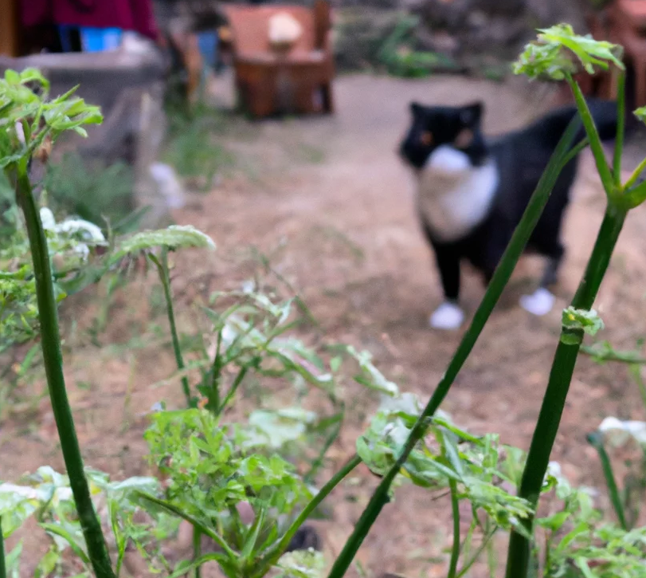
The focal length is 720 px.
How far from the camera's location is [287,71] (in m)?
3.40

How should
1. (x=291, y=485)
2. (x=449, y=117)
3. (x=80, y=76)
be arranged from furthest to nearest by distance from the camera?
(x=80, y=76) → (x=449, y=117) → (x=291, y=485)

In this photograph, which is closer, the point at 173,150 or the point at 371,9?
the point at 173,150

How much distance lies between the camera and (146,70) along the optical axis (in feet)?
7.03

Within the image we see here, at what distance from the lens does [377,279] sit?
5.42 feet

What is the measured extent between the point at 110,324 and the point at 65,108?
838mm

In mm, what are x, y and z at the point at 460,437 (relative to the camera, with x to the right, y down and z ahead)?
(74, 80, 393)

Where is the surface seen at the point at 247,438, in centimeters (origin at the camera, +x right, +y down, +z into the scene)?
(-5, 11, 52)

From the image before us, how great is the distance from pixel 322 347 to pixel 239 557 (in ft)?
2.44

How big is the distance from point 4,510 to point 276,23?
355 cm

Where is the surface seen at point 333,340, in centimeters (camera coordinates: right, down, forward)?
(2, 9, 129)

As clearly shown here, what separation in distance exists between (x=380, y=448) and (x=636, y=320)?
119 centimetres

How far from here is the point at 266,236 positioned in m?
1.76

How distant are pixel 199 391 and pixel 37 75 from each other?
0.25 m

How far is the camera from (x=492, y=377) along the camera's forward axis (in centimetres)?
126

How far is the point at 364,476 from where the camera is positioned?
945 millimetres

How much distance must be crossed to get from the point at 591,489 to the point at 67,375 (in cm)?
64

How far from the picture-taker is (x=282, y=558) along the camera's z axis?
1.71ft

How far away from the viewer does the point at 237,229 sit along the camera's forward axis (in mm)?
1764

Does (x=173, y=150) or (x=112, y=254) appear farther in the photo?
(x=173, y=150)

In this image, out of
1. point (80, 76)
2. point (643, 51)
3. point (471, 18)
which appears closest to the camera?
point (80, 76)

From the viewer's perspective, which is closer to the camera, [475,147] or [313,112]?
[475,147]

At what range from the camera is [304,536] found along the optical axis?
2.64ft
